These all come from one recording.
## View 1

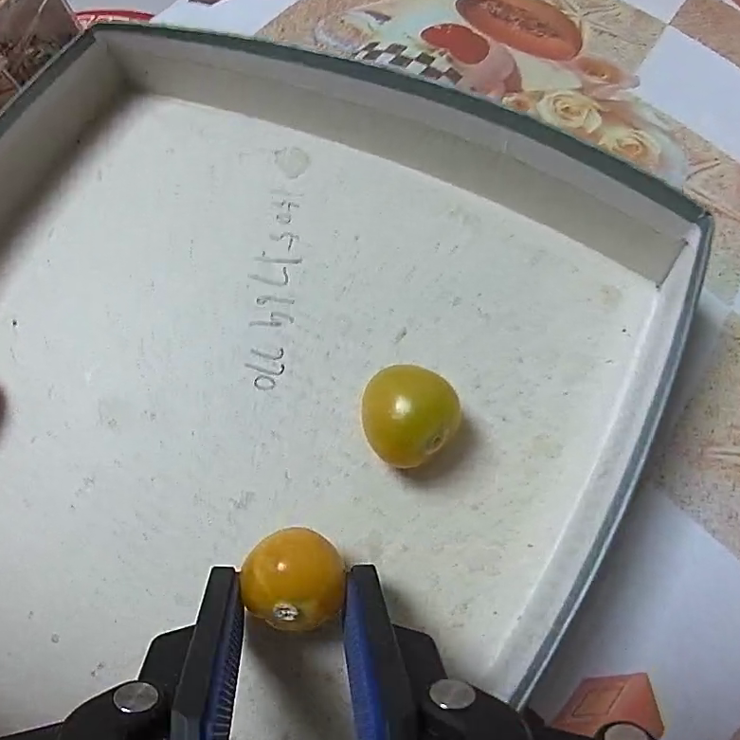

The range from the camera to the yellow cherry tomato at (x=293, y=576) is 11.4 centimeters.
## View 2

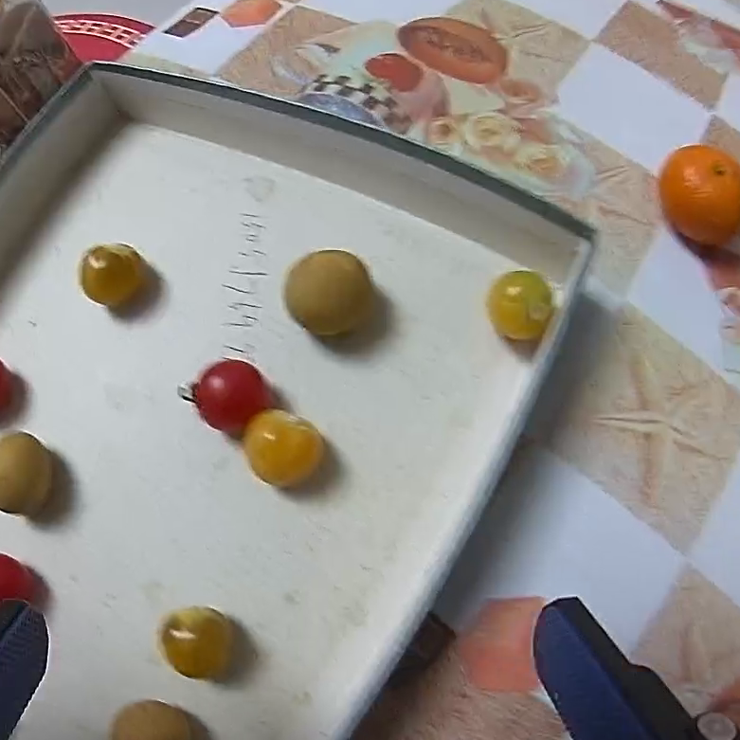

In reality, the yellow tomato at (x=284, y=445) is 2.4 centimeters wide.
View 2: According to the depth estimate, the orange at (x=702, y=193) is 15.3 centimeters from the camera.
